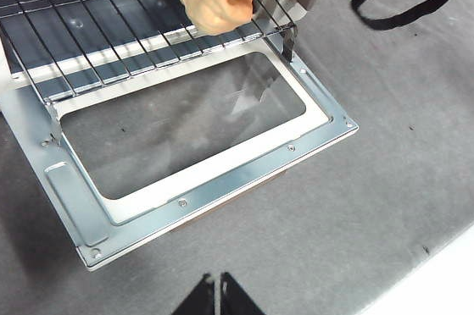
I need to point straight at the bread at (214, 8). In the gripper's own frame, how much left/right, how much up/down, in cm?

Left by 0.3 centimeters, then up by 10.3 centimeters.

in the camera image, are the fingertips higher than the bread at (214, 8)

No.

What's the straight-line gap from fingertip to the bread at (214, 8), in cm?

About 25.9 centimeters.

